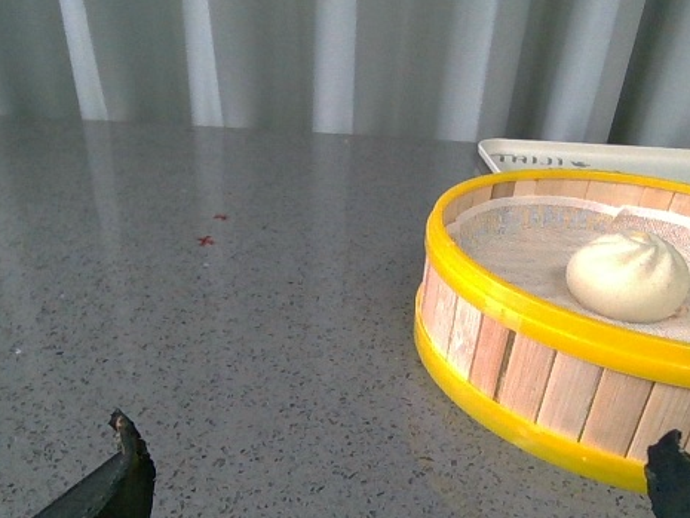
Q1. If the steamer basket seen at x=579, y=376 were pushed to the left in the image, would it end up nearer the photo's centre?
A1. yes

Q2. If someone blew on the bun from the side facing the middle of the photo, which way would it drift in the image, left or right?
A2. right

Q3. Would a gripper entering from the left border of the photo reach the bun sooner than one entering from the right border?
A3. no

